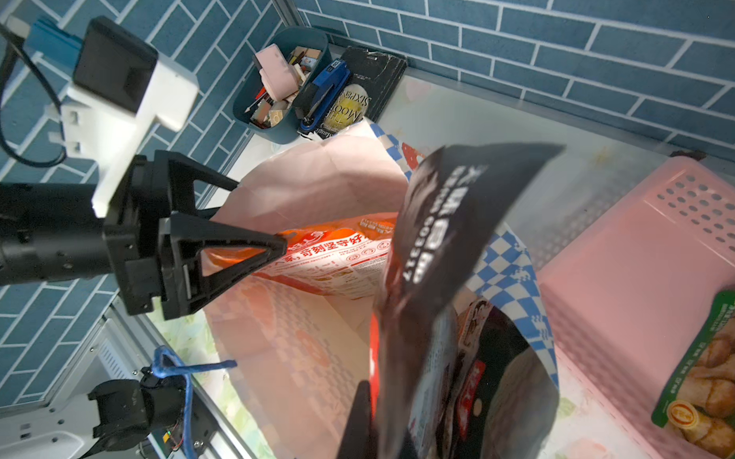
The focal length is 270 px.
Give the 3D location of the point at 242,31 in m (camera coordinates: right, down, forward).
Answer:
(-0.274, -0.403, 0.600)

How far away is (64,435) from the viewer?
1.039 feet

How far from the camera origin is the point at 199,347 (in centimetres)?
50.9

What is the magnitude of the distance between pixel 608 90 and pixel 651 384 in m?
0.378

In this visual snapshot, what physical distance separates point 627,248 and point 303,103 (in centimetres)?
57.4

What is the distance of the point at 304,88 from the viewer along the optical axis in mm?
540

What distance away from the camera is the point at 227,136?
66.2cm

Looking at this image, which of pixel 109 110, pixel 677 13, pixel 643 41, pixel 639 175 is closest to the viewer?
pixel 109 110

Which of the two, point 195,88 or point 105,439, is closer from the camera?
point 195,88

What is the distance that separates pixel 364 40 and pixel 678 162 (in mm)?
570

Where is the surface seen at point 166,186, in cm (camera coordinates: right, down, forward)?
(-12.7, -2.5, 17.0)

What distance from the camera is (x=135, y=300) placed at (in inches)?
6.42

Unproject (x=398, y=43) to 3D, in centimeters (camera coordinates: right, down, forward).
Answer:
(6.5, -35.3, 55.6)

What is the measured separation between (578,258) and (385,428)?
43.5 cm

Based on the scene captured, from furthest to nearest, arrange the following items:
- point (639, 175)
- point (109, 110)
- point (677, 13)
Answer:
point (639, 175) > point (677, 13) > point (109, 110)

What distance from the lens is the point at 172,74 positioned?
0.463 ft

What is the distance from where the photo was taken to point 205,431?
450mm

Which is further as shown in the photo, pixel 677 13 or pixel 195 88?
pixel 677 13

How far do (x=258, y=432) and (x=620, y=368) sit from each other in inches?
21.28

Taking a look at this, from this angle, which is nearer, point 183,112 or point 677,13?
point 183,112

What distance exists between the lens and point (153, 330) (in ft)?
1.825

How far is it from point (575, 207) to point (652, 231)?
9.2 centimetres

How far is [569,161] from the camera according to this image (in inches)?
16.78
